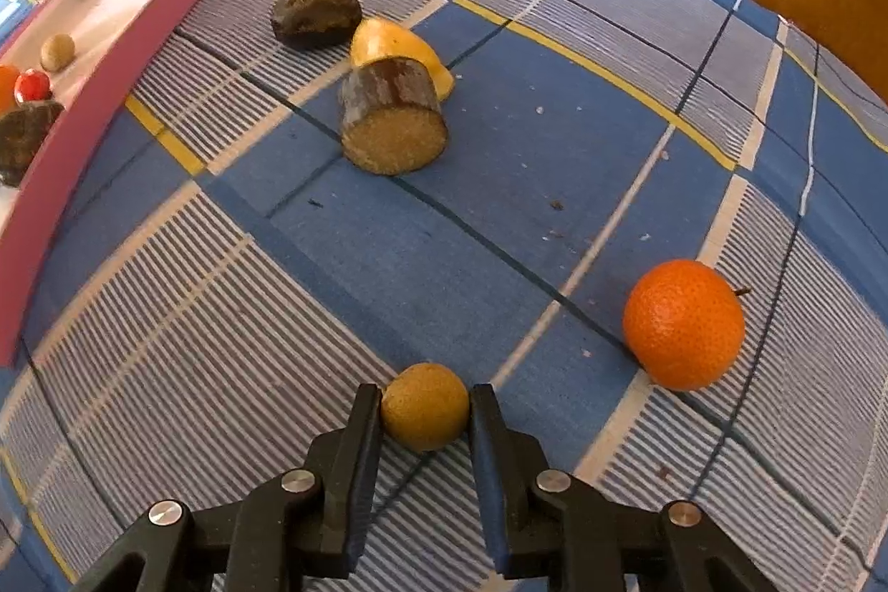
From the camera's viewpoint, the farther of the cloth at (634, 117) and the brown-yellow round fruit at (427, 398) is the cloth.
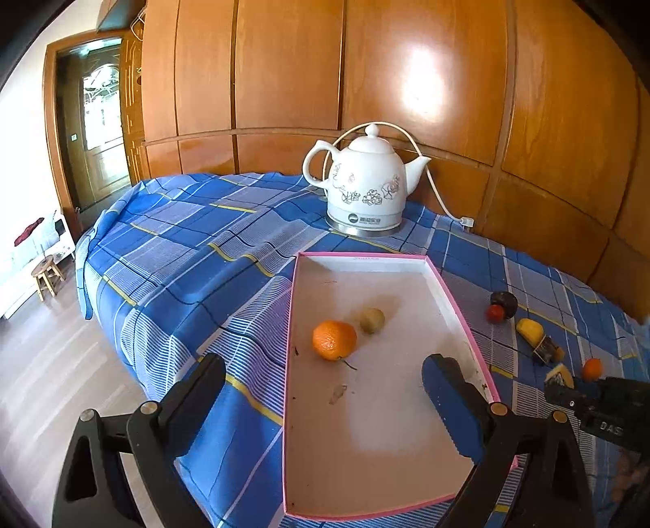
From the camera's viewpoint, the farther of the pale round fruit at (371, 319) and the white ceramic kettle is the white ceramic kettle.
